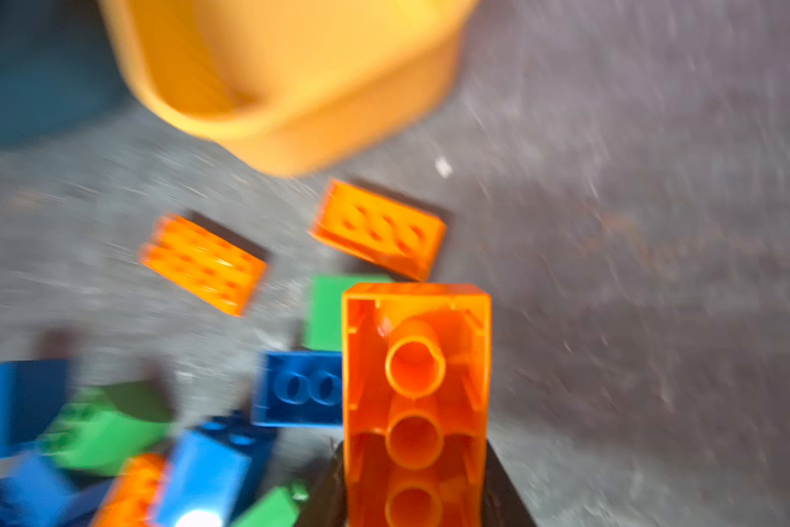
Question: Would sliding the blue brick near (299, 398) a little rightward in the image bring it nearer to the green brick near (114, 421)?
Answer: no

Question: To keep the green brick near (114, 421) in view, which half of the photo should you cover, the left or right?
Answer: right

